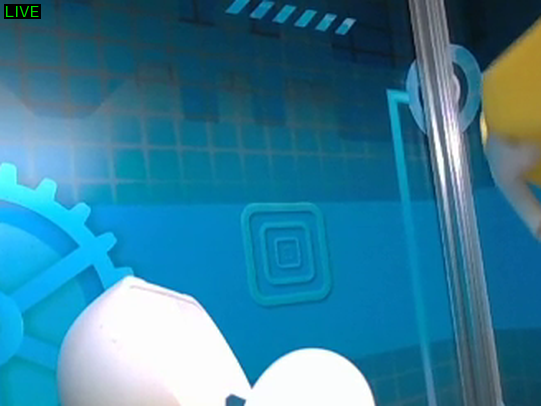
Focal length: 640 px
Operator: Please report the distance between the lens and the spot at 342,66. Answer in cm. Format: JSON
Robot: {"result_cm": 83.9}
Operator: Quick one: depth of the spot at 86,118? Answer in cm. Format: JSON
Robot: {"result_cm": 63.2}
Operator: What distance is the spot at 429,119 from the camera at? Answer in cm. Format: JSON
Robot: {"result_cm": 89.2}
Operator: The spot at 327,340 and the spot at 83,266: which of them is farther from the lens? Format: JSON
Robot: {"result": "spot at 327,340"}
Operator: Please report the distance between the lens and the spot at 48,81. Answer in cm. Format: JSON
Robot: {"result_cm": 62.0}
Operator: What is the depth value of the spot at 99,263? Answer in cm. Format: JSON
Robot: {"result_cm": 60.8}
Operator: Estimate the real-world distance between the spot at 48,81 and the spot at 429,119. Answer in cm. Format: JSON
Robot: {"result_cm": 50.5}
